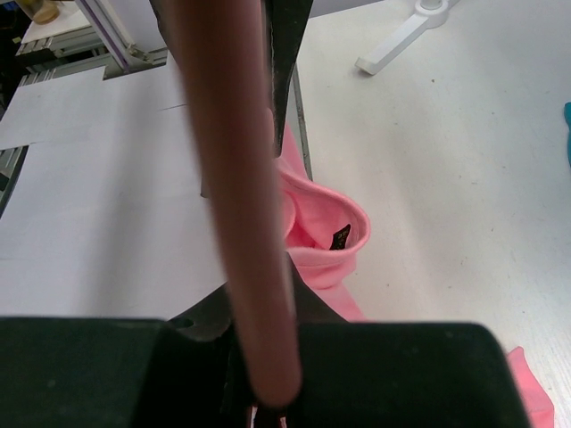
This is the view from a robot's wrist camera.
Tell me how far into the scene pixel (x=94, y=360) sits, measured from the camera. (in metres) About 0.032 metres.
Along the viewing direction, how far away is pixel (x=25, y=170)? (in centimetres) About 65.2 centimetres.
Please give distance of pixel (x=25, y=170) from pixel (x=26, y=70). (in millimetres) About 369 millimetres.
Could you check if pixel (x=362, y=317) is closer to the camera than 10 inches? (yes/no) No.
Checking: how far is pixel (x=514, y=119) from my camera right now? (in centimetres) About 47.5 centimetres.
